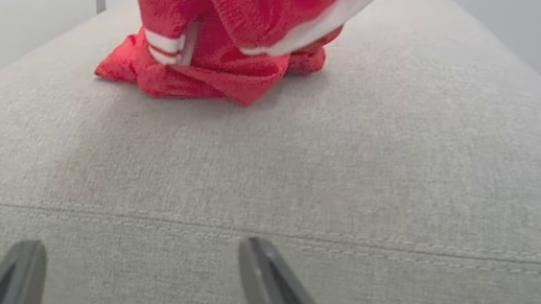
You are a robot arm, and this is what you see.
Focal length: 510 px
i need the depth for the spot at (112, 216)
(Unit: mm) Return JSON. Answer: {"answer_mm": 272}
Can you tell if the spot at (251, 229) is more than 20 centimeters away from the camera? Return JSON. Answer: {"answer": true}
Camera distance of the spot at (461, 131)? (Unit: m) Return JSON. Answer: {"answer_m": 0.329}
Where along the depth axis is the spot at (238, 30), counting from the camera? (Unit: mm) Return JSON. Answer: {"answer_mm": 276}
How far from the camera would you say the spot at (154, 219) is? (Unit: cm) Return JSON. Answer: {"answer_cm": 27.1}
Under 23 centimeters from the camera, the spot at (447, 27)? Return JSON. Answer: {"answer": false}
